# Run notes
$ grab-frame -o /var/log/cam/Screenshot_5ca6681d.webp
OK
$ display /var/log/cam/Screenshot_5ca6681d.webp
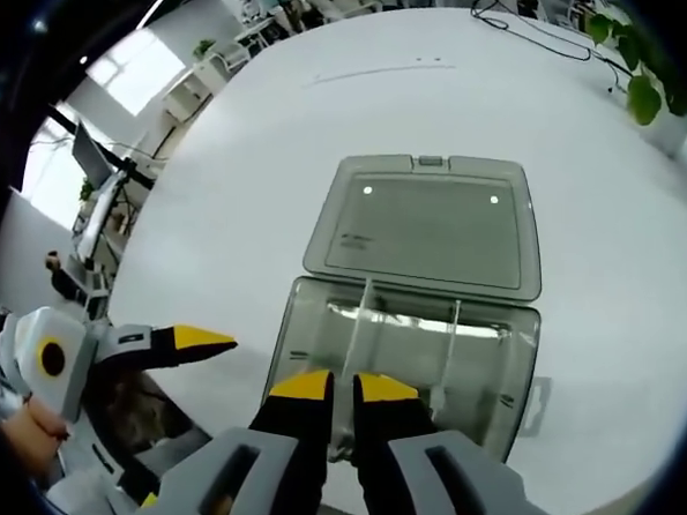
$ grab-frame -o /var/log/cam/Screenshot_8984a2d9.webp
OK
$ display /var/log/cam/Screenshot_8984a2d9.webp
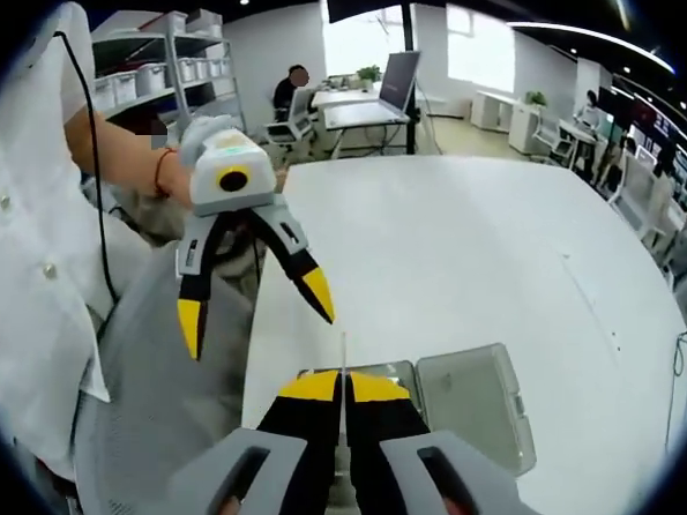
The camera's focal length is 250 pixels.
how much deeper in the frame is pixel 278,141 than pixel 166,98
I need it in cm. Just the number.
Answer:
89.4
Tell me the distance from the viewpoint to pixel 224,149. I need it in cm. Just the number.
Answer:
15.7
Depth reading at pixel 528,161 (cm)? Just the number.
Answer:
248.8
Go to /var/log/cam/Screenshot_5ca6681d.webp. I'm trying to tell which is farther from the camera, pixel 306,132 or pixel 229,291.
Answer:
pixel 306,132
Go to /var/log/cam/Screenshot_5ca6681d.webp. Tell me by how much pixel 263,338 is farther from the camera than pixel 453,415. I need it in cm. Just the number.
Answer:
7.9
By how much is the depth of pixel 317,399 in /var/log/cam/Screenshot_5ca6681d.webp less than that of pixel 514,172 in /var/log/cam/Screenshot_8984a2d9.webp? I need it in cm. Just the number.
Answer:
53.4
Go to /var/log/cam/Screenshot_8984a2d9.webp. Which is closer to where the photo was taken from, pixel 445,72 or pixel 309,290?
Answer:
pixel 309,290
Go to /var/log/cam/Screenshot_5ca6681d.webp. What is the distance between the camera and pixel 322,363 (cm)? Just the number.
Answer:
18.1
